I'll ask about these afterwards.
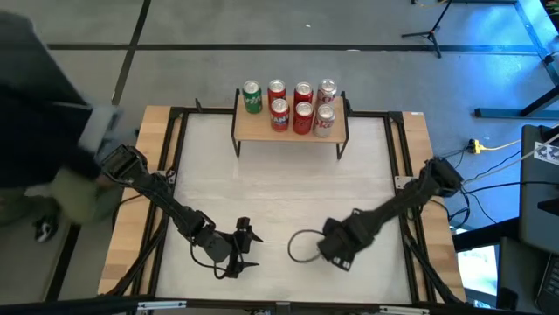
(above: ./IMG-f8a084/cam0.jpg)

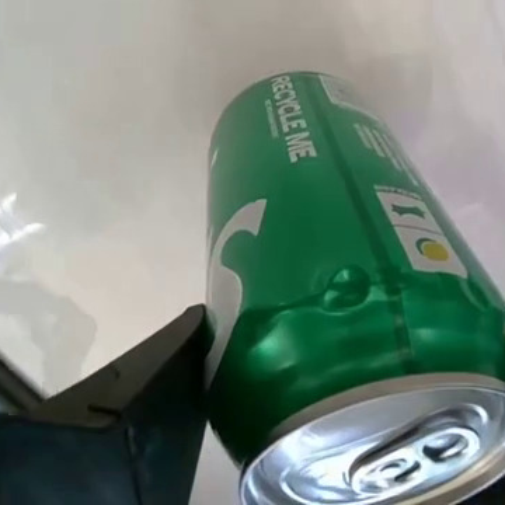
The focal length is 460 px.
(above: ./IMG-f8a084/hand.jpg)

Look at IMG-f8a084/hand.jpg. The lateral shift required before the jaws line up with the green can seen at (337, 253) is eight millimetres to the left.
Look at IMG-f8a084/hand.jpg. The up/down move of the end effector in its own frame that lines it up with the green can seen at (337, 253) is twenty-seven millimetres up.
